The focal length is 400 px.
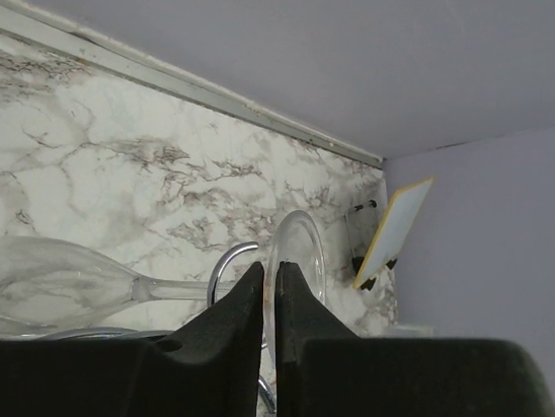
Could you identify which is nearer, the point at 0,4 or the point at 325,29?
the point at 0,4

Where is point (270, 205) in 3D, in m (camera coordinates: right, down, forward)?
(-0.010, -0.004, 0.618)

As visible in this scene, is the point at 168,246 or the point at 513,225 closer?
the point at 168,246

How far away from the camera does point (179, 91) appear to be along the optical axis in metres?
0.500

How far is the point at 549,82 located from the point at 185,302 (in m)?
0.649

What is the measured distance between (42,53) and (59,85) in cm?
3.0

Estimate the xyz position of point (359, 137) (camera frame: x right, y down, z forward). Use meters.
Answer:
(0.177, -0.153, 0.862)

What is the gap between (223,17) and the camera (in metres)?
0.411

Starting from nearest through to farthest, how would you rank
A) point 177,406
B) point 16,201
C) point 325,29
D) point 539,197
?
point 177,406, point 16,201, point 325,29, point 539,197

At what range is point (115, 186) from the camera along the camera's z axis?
41.1cm

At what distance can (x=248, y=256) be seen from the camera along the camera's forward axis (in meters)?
0.559

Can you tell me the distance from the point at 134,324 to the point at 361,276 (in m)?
0.451

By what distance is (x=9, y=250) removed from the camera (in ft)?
1.080

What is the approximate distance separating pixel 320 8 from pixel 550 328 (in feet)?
2.774

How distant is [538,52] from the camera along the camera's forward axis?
52.1 cm

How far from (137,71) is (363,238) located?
0.586 metres

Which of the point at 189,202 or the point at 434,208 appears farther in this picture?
the point at 434,208

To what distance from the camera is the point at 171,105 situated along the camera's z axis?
48.5cm

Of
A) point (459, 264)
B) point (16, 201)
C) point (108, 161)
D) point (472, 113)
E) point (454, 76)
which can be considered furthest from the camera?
point (459, 264)

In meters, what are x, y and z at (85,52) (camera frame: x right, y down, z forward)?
(-0.193, -0.157, 0.408)

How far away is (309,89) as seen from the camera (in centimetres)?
60.1

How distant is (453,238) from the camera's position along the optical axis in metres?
0.971

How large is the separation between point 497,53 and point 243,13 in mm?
345
